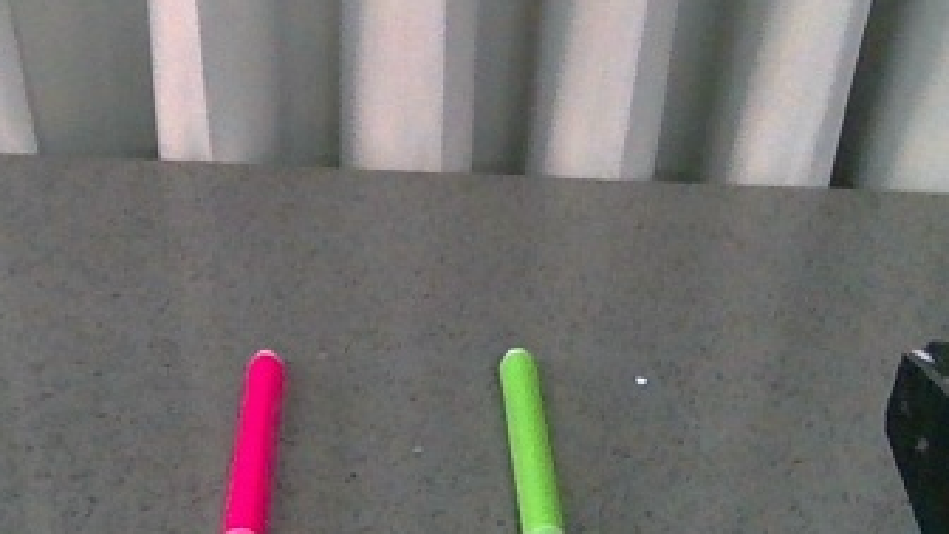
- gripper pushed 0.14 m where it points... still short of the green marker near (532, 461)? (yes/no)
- Yes
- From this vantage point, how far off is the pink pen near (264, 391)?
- 0.472 m
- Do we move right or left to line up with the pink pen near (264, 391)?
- Left
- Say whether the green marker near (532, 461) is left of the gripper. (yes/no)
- No
